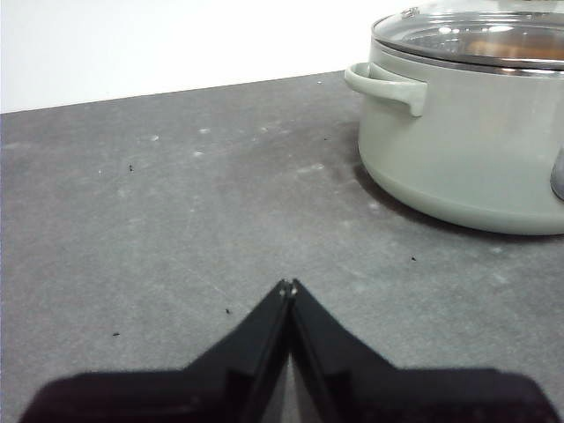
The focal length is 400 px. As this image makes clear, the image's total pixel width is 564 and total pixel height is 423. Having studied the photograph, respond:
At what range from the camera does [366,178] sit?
412mm

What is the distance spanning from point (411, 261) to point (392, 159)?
0.08m

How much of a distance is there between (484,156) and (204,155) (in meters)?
0.31

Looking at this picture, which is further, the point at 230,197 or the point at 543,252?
the point at 230,197

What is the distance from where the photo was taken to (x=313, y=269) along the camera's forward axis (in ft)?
0.99

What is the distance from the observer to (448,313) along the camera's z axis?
263 mm

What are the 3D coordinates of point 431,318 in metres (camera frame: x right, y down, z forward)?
(0.092, 0.069, 0.260)

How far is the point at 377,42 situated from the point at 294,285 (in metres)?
0.26

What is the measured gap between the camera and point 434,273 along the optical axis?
0.965 ft

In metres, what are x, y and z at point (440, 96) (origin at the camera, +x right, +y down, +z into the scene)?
(0.104, -0.079, 0.276)

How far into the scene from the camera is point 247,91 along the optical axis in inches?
26.46

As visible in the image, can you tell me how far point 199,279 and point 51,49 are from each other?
1.707ft

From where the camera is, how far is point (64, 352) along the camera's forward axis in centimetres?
24.9

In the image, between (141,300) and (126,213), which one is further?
(126,213)

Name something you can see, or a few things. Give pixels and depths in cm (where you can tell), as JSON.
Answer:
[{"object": "pot", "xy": [458, 150], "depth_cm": 28.3}, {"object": "corn", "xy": [507, 46]}]

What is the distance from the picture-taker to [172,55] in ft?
2.18

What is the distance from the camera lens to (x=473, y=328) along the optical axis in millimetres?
253

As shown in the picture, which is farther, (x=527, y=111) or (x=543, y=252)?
(x=543, y=252)
